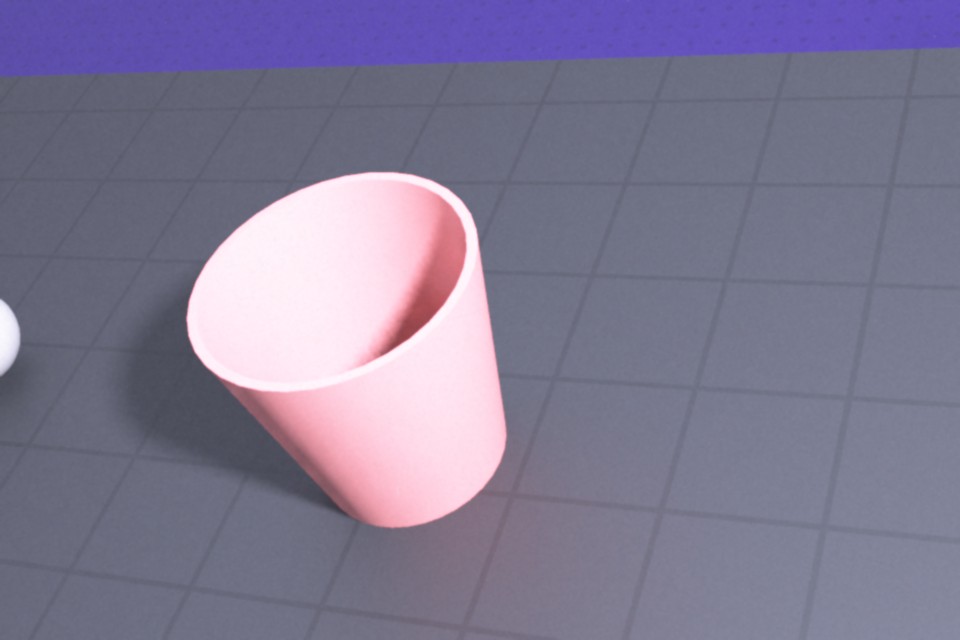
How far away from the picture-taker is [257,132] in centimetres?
63.6

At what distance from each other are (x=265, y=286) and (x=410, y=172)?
0.466ft

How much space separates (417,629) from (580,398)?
96 millimetres

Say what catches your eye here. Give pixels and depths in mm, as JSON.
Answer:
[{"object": "cup", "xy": [346, 312], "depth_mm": 479}]

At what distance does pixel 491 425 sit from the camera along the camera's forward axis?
450 mm

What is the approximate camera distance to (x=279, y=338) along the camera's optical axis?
46.5 centimetres

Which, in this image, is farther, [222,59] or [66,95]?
[222,59]

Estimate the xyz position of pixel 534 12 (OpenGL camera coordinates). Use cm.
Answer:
(7.2, 40.5, -189.4)

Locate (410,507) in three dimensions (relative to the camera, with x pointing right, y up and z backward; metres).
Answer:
(-0.022, -0.059, -0.448)

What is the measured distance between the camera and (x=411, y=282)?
47.1cm

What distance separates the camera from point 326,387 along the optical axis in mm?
392

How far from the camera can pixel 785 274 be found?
48.9 centimetres

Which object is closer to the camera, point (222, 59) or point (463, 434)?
point (463, 434)

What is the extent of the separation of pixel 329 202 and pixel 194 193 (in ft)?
0.584

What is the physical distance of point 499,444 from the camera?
46.3cm

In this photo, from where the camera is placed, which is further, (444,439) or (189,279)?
(189,279)

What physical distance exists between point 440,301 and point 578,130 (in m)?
0.136

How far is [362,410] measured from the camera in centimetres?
40.3
